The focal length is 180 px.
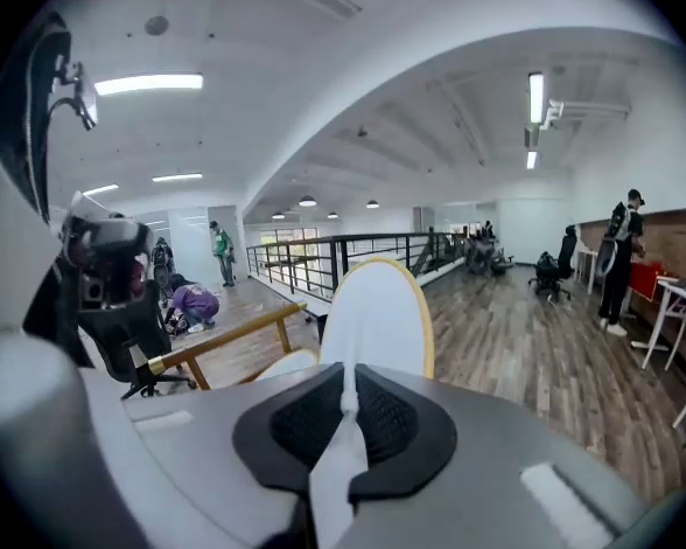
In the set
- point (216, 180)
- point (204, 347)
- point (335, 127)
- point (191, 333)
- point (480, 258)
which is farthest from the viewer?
point (216, 180)

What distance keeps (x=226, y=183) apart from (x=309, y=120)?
4071mm

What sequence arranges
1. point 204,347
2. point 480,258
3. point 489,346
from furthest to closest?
point 480,258 > point 489,346 > point 204,347

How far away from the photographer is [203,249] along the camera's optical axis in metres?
4.35

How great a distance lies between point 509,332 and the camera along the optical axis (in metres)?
1.34

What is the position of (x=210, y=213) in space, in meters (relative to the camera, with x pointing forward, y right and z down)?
(4.285, -3.838, -1.763)

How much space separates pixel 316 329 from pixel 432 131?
4.85 m

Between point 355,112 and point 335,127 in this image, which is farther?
point 335,127

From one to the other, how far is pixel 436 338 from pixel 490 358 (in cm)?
52.9

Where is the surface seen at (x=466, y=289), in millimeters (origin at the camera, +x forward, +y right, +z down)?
(2739, 2211, 262)

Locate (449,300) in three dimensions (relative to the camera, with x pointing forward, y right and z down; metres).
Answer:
(2.359, 1.602, 0.396)

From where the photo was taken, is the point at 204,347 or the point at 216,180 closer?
the point at 204,347

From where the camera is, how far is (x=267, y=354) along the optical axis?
1503 millimetres

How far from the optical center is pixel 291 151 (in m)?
2.10

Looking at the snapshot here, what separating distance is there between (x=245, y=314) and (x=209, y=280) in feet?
10.68

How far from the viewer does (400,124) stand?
3.08 m

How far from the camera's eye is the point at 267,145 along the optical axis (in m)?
3.00

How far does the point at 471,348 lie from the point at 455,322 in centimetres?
50.8

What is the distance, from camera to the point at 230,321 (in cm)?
224.7

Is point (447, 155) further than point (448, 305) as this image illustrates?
Yes

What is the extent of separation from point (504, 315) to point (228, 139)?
6.07 meters

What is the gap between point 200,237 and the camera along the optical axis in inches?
167.05

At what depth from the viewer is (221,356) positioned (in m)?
1.44
